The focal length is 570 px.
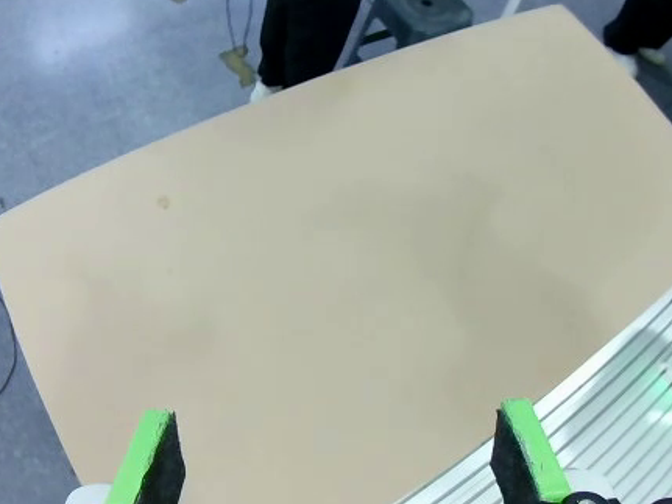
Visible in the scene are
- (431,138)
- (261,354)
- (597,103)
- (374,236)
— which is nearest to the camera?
(261,354)

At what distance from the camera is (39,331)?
662mm

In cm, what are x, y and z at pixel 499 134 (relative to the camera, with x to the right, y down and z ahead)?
(27.2, -19.5, 90.3)

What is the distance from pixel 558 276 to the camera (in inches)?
31.74

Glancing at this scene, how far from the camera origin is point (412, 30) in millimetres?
1635

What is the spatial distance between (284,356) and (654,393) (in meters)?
0.69

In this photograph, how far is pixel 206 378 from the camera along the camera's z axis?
2.205 feet

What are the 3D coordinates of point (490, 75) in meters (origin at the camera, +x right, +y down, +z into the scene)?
(0.277, -0.318, 0.962)

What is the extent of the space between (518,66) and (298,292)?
2.009ft

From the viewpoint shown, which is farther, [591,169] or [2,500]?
[2,500]

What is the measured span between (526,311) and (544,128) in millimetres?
349

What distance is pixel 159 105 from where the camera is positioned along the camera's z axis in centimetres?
190.6

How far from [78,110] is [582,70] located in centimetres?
165.3

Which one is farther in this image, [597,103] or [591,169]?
[597,103]

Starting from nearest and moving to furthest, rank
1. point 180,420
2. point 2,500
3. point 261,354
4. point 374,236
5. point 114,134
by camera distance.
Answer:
point 180,420 → point 261,354 → point 374,236 → point 2,500 → point 114,134

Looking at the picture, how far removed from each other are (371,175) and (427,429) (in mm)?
372

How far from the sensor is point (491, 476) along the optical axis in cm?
80.4

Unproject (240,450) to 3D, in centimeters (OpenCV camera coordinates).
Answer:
(-11.4, 23.6, 64.2)

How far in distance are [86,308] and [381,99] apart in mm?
552

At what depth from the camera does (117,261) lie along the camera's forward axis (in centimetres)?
71.8

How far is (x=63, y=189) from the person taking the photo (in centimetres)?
75.0

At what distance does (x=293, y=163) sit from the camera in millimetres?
821

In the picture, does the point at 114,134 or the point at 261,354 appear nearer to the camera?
the point at 261,354
